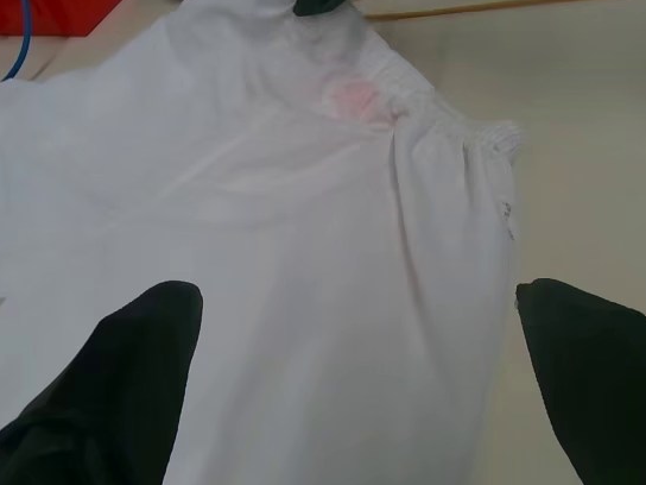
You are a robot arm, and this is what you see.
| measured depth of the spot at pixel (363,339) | 19.3 centimetres |
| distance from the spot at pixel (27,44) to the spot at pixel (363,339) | 45.2 centimetres |
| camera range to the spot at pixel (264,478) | 16.3 centimetres |
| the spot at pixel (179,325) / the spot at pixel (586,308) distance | 7.1 centimetres |
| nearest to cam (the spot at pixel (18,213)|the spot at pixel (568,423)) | the spot at pixel (568,423) |
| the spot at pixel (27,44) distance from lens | 44.8 centimetres |
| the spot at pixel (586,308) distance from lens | 7.9 centimetres |
